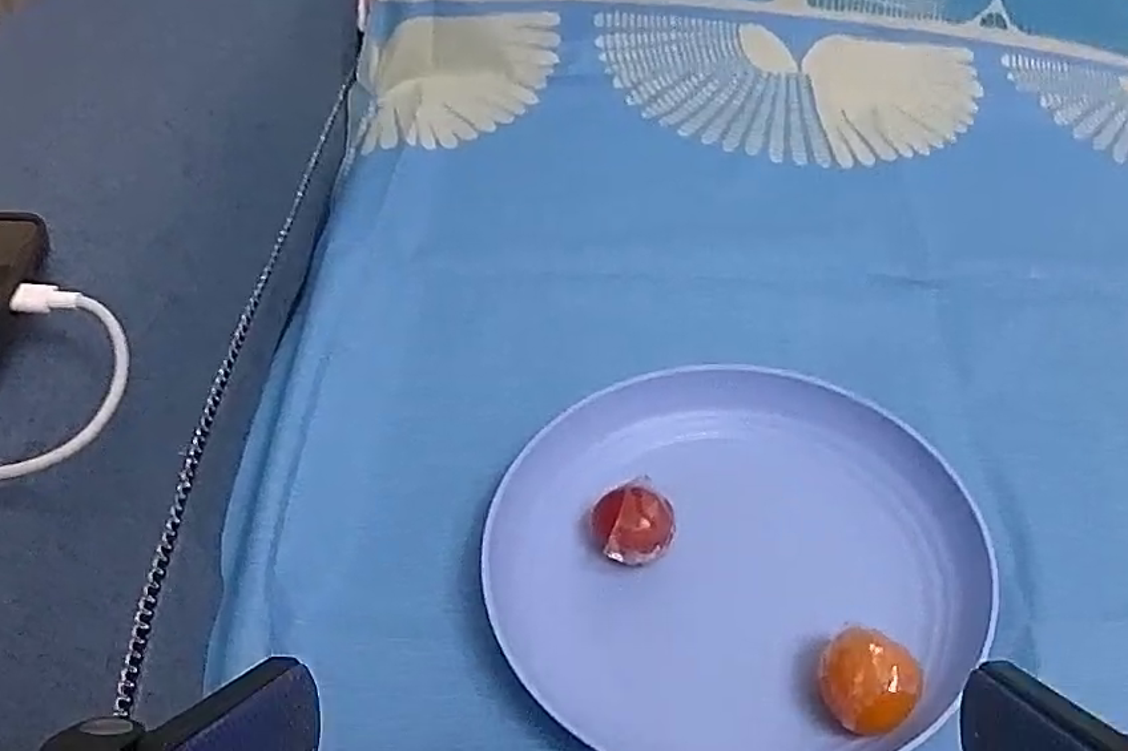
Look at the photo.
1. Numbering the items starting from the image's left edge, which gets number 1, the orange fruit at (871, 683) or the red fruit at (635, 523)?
the red fruit
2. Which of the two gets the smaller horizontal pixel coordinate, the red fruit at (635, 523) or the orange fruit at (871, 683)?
the red fruit
